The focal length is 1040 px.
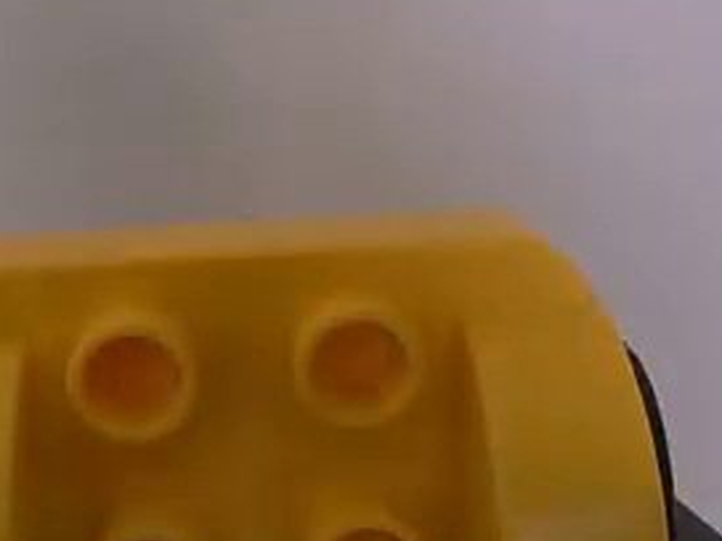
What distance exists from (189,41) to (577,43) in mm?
48

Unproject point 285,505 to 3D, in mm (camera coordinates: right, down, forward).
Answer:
(-6, 17, 78)

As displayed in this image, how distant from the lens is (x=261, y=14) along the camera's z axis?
127mm

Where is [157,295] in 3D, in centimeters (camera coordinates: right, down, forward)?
(-1.5, 0.2, 7.6)

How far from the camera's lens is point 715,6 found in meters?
0.13

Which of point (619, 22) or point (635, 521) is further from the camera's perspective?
point (619, 22)

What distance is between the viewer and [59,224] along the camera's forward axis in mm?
138

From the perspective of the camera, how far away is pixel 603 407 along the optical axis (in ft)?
0.25

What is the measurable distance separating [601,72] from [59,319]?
0.08m

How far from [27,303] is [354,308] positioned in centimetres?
2.4

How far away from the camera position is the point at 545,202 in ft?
0.45

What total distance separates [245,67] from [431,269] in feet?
0.20

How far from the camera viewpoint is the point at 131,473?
77 mm

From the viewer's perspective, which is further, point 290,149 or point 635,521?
point 290,149

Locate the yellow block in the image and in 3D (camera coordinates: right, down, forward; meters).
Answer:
(258, 505), at (-0.008, 0.017, 0.078)

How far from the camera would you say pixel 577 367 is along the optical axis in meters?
0.08

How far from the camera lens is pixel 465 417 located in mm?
78
